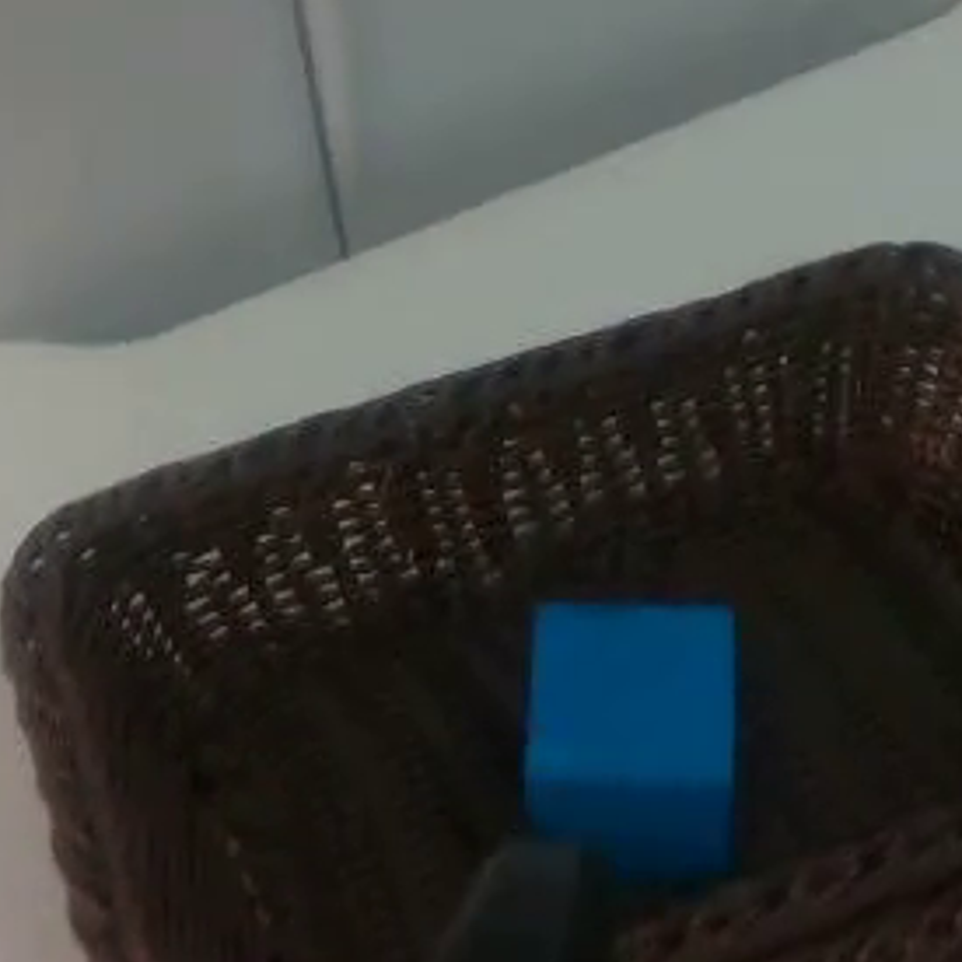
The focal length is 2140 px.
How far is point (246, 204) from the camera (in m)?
0.735
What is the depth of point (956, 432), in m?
0.620
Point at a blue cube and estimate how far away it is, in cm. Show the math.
Location: (634, 732)
Edges: (631, 603), (631, 879)
Span in pixels = 879 - 603 = 276 px
True span ~ 6.7 cm
Distance = focal length * true span / span in pixels = 2140 * 6.7 / 276 = 51.9 cm
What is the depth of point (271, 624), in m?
0.586
